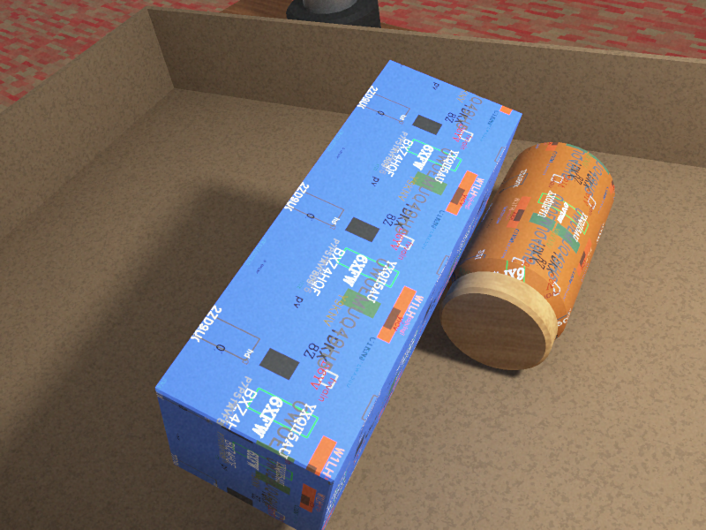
As the crow flies, the box at <335, 299> to the spot at <638, 383> is 17.7 cm.
Of the two, the spot at <638, 383> and the box at <335, 299>, the one nearest the camera is the box at <335, 299>.
The jar at <529, 257> appears at a camera distance of 36.0 cm.
The spot at <401, 266> has a depth from the camera of 29.5 cm.
The jar at <529, 257> and the spot at <182, 0> are 244.6 cm apart.
The scene depth at the spot at <461, 116> is 34.6 cm.
Relative to the camera, the spot at <566, 445> sits at a depth of 35.3 cm.
